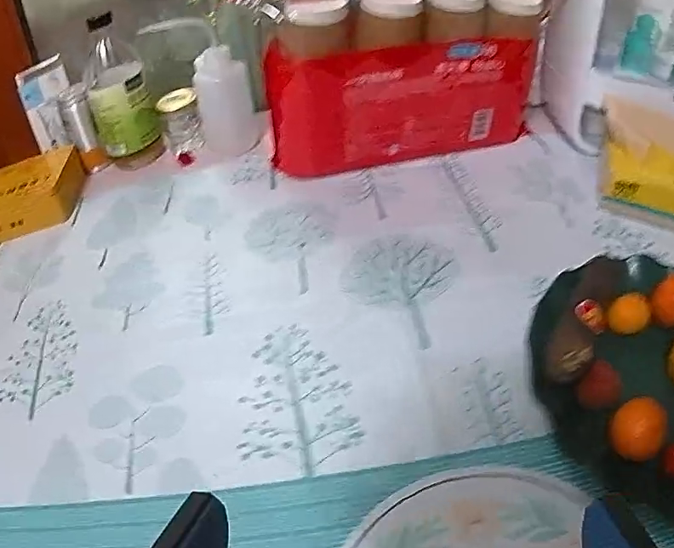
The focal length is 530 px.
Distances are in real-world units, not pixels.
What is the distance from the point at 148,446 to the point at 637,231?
47.6cm

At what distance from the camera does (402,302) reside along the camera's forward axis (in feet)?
1.345

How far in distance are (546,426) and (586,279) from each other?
0.395ft

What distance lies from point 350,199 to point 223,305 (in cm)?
16.8

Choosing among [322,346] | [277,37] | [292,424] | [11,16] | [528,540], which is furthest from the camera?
[11,16]

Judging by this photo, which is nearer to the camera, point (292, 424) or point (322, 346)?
point (292, 424)

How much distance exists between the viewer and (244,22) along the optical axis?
0.527 m

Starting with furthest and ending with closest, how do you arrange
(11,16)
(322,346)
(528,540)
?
(11,16), (322,346), (528,540)

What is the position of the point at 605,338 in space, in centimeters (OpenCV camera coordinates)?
(20.5, 4.4, 36.1)

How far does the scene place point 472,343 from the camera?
1.235ft

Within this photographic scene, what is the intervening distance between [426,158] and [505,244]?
15.4 cm

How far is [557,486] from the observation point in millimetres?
290

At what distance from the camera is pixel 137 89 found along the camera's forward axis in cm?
54.6

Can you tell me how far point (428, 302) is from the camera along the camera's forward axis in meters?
0.408

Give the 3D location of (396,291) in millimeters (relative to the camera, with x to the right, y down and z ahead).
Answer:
(47, 14, 419)

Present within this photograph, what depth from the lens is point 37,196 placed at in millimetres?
515

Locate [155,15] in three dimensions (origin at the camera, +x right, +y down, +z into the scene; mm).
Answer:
(-241, -342, 596)

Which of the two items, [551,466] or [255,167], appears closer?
[551,466]

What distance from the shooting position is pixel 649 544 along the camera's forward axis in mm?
77

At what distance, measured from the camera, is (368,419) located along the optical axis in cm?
33.9

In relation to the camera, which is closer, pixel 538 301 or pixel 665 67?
pixel 538 301

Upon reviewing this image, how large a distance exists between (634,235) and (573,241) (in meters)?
0.072

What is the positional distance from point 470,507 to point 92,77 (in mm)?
575
